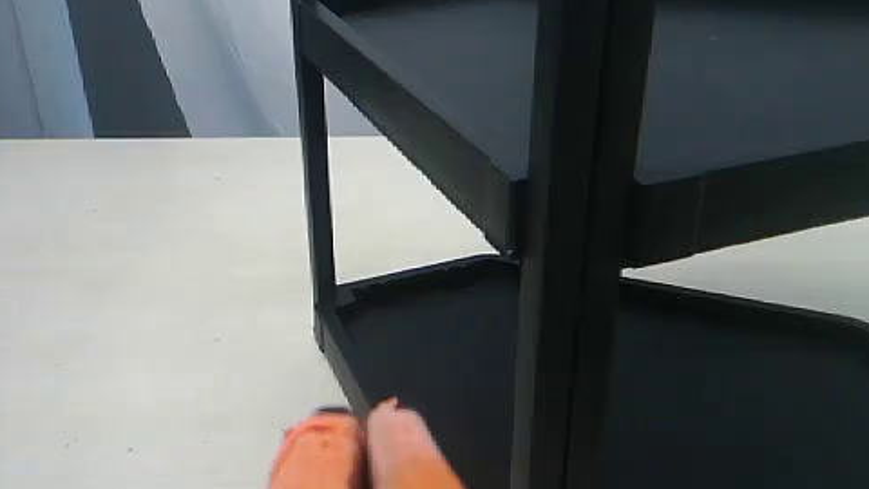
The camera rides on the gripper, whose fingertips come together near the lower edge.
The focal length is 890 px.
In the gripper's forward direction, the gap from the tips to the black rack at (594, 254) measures 89 mm.
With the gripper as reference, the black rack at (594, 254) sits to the right.
